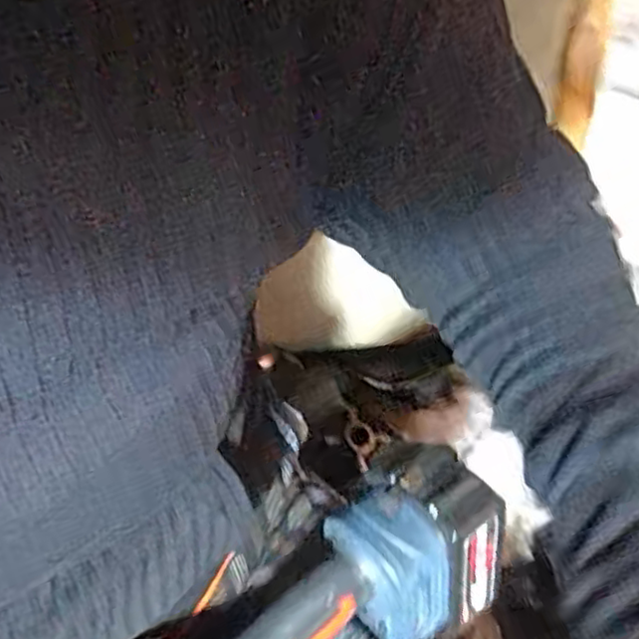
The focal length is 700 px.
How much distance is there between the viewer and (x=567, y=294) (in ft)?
1.037

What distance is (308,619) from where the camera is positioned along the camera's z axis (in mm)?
347

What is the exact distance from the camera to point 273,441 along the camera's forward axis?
44.6 cm

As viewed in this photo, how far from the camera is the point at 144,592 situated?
307 millimetres

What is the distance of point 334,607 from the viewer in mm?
351

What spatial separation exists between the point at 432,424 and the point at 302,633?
626mm

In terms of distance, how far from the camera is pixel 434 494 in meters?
0.378

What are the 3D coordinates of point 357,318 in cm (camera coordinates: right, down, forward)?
(5.0, 0.2, 89.8)

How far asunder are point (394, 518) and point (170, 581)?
0.411 feet

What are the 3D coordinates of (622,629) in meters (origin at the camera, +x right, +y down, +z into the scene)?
(0.095, 0.097, 0.203)

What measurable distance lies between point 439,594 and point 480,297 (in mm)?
169

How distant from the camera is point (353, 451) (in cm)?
79.4

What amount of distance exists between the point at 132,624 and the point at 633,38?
2.602 ft

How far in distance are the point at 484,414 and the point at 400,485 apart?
0.570 metres

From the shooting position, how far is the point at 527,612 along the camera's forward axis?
0.754 metres

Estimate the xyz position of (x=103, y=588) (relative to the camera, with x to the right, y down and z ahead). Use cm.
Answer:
(-9.2, 11.5, 28.9)

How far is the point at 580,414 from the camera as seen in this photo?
0.270m
